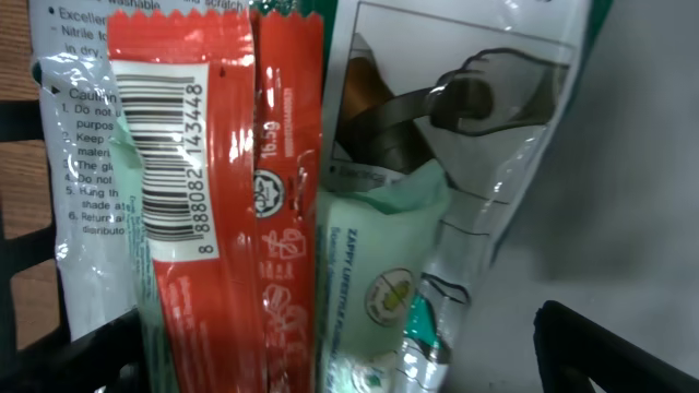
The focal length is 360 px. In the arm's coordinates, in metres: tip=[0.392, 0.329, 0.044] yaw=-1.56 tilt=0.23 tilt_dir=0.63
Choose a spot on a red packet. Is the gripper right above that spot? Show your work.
Red packet: at (287, 34)
Where the gripper would land: (347, 322)
Gap right in the image ≈ -0.007 m
Gap up in the image ≈ 0.068 m
Image right, in the arm's axes = (cos(yaw), sin(yaw)) = (cos(-1.56), sin(-1.56)) = (0.011, -1.000)
Image up, in the arm's axes = (-sin(yaw), cos(yaw)) = (1.000, 0.011)
Move = gap right × image right + gap up × image up = -0.007 × (0.011, -1.000) + 0.068 × (1.000, 0.011) = (0.068, 0.008) m
Goal = tip + move = (0.392, 0.329) + (0.068, 0.008) = (0.460, 0.337) m
Distance to move = √(0.068² + 0.008²) = 0.068 m
Lined up (within 0.02 m)? 0.068 ≥ 0.02, so no
